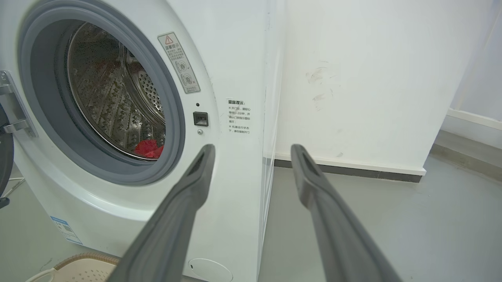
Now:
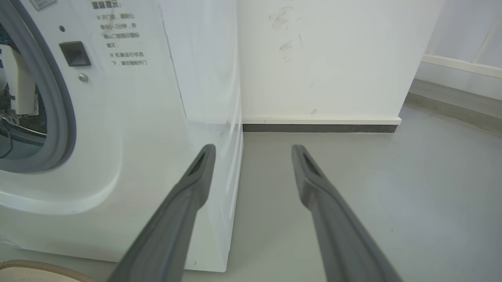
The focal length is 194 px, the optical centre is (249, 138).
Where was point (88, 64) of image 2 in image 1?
[207, 125]
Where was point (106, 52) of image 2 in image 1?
[227, 124]
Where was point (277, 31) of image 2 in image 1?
[312, 85]
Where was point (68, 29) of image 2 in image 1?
[202, 105]
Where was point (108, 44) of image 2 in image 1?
[230, 121]
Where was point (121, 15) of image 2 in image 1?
[243, 108]
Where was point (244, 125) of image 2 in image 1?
[275, 160]
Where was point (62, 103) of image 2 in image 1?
[178, 144]
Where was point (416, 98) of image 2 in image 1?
[443, 150]
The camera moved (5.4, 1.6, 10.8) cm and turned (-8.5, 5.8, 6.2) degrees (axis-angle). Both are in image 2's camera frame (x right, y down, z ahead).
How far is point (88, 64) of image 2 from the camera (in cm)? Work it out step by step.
Match in image 1: (207, 125)
Lens distortion: too large to triangulate
Depth ≈ 18.0 cm
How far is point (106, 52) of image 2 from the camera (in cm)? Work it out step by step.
Match in image 1: (227, 124)
Lens distortion: small
With the camera's turn undone = (227, 124) rotated by (8.5, -5.8, -6.2) degrees = (203, 98)
Parallax in x = 203 - 106 = 97 px
Pixels from centre = 203 - 249 = -46 px
Depth = (focal length · move right - pixels from centre · move ahead) / parallax = (194 · 5.4 - (-46) · 10.8) / 97 = (1047.6 - (-496.8)) / 97 = 1544.4 / 97 = 15.9 cm
